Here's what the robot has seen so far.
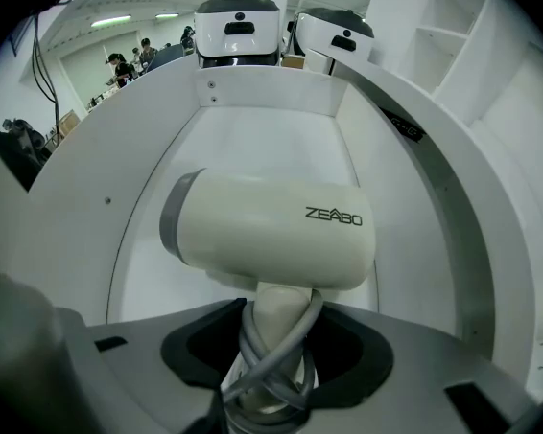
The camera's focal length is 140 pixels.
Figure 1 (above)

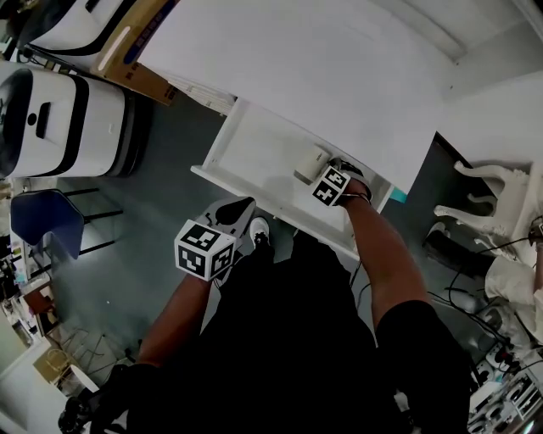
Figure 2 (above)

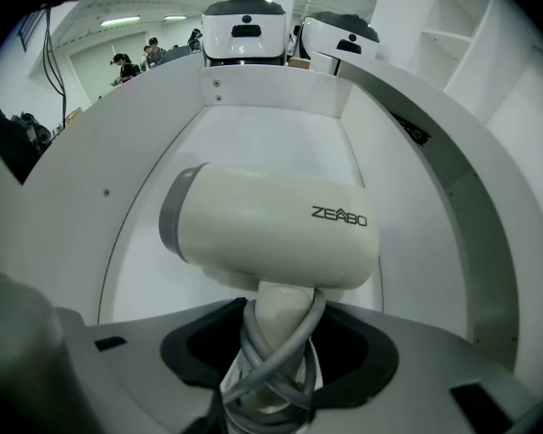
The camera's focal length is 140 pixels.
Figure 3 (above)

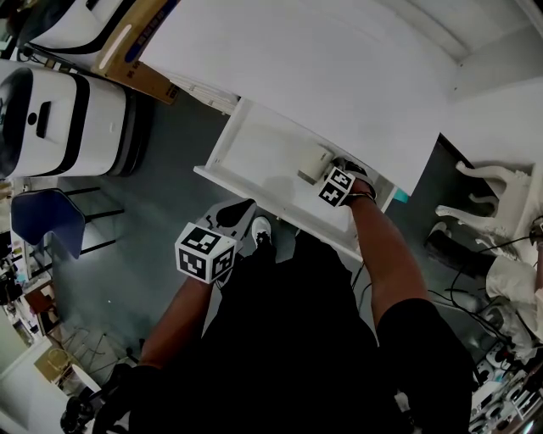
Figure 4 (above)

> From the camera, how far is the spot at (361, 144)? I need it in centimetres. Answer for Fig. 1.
~16.4 cm
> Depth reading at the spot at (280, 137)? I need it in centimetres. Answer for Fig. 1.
~21.0 cm
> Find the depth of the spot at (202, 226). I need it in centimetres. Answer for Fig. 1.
~7.5 cm
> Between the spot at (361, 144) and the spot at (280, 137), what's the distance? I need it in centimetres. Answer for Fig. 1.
~11.7 cm
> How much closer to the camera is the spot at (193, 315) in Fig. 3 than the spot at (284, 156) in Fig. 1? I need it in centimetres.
12.9 cm
